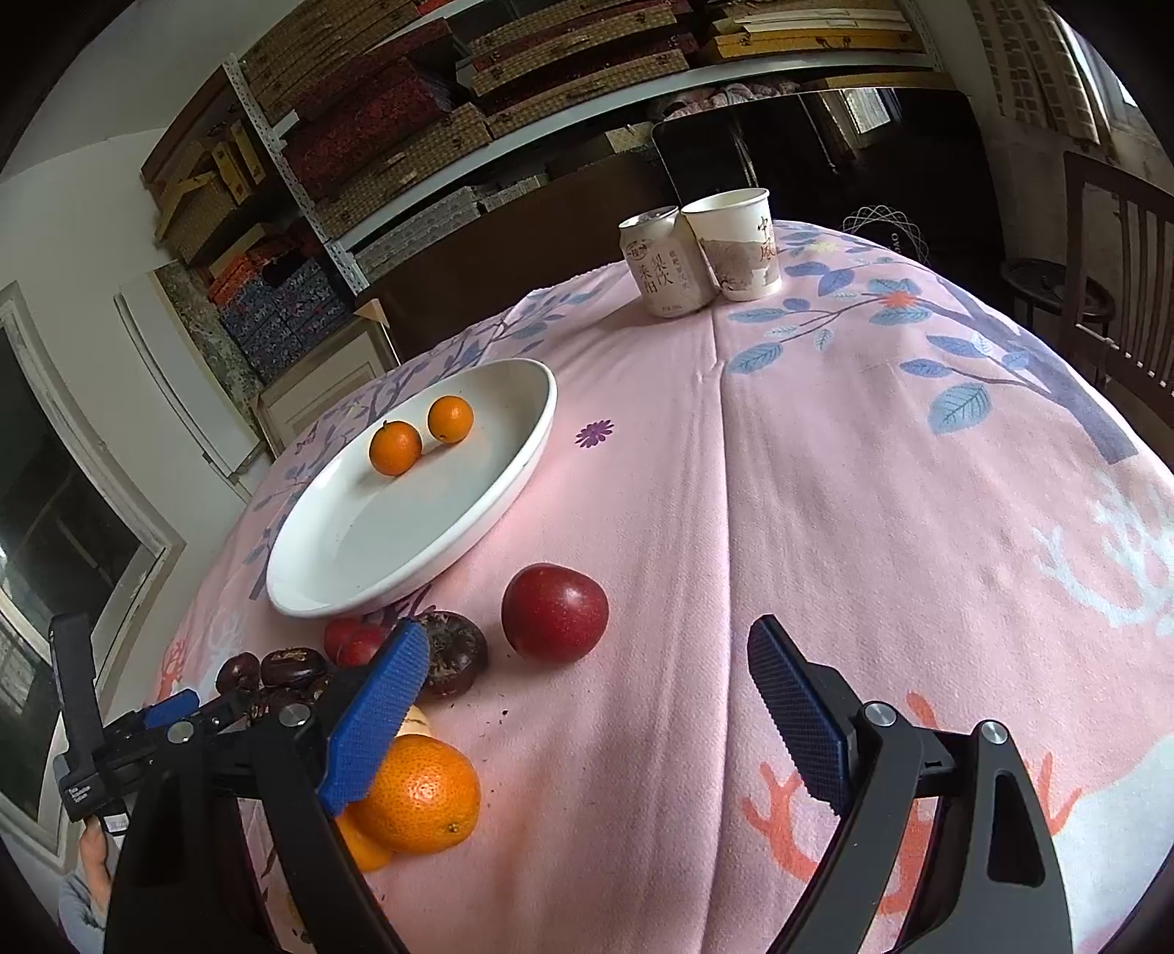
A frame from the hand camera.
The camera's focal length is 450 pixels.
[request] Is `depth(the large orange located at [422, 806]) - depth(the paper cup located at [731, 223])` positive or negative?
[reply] negative
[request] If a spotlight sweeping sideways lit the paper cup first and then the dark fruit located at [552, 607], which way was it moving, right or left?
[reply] left
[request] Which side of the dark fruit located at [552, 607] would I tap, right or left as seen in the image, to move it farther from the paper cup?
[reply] right
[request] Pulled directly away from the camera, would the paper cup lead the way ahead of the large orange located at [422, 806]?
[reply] yes
